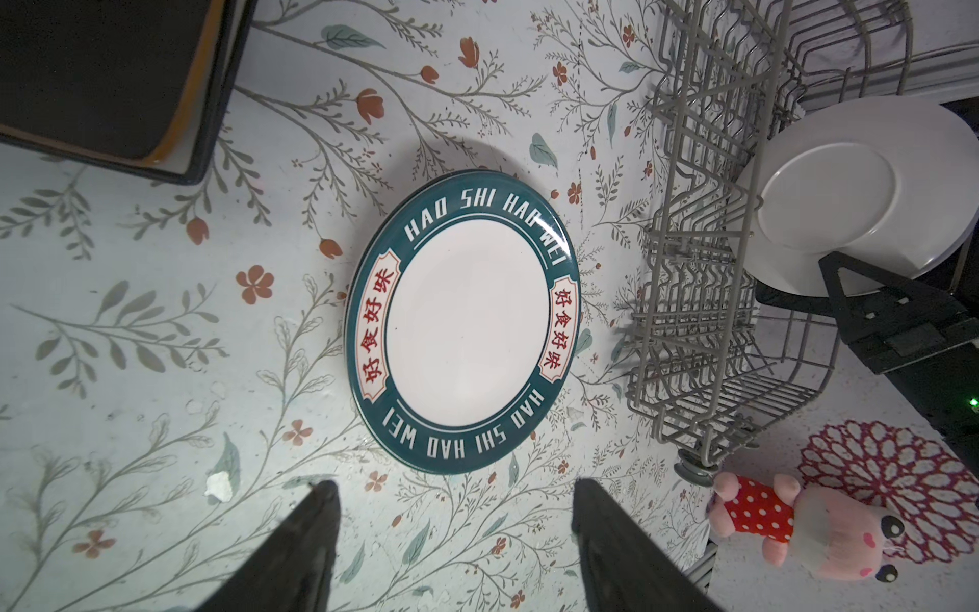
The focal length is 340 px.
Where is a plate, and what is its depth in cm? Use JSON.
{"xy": [464, 307], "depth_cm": 21.9}
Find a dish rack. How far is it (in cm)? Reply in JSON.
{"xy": [752, 65], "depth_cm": 37.1}
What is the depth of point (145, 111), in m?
0.102
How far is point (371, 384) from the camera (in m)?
0.181
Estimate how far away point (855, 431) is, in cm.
49.4
